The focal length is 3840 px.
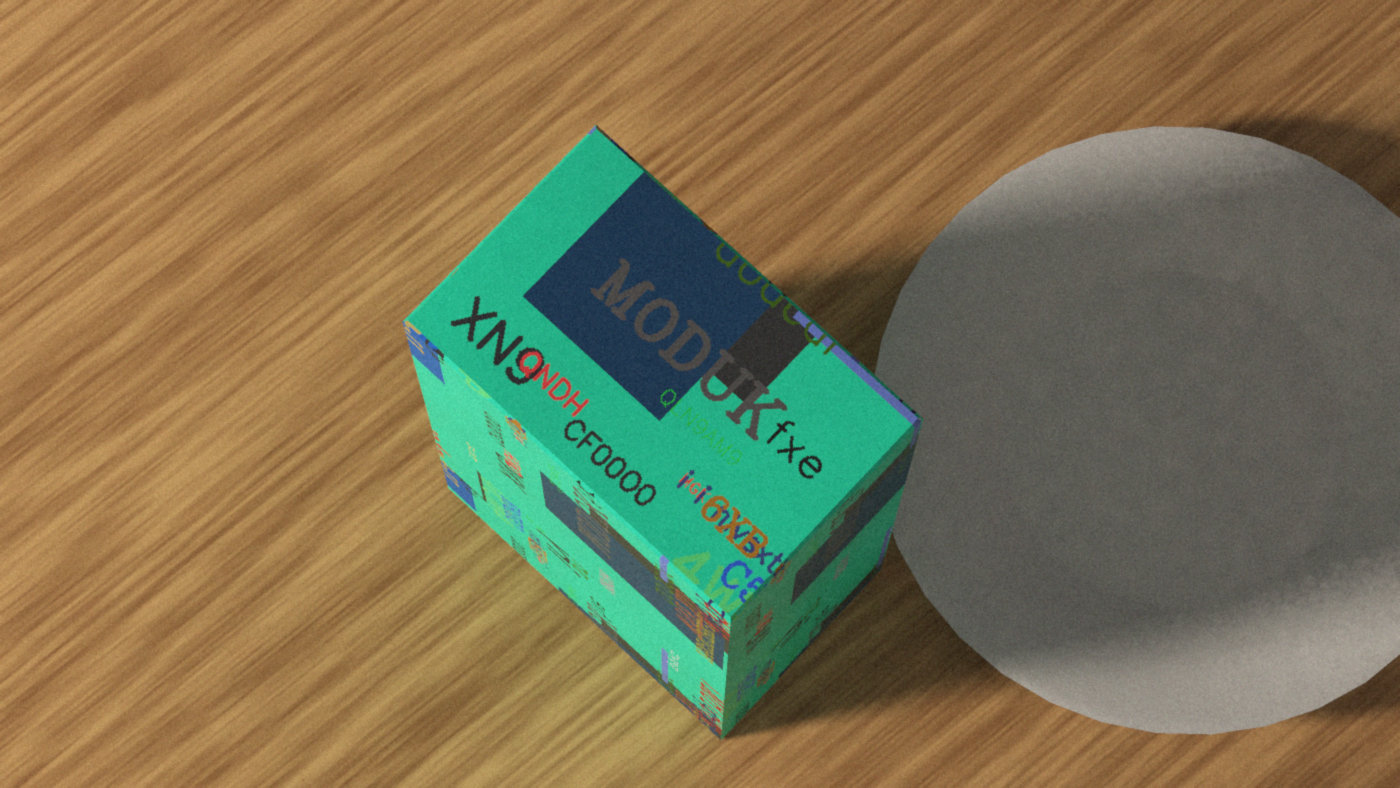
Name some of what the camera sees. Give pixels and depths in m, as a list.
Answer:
- plate [1160,429]: 0.962 m

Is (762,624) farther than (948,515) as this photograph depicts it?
No

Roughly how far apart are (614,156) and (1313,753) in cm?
26.0

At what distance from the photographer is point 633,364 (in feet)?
2.612

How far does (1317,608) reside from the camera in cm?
94.6

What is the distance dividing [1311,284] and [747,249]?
14.2cm

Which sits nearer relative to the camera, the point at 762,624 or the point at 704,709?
the point at 762,624

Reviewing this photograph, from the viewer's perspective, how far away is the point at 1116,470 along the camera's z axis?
0.960 metres

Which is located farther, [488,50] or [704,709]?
[488,50]

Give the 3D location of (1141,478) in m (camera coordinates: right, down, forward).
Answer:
(0.110, 0.021, 0.959)

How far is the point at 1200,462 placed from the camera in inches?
37.81

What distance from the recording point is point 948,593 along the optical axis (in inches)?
36.96

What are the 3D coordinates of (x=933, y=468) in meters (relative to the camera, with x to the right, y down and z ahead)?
(0.058, 0.018, 0.950)

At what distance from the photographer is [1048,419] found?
96.3 centimetres

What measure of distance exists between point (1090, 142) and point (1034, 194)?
1.9 cm

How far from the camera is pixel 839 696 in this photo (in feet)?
3.118

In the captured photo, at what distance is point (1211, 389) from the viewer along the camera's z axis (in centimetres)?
96.5

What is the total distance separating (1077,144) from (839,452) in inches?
7.84
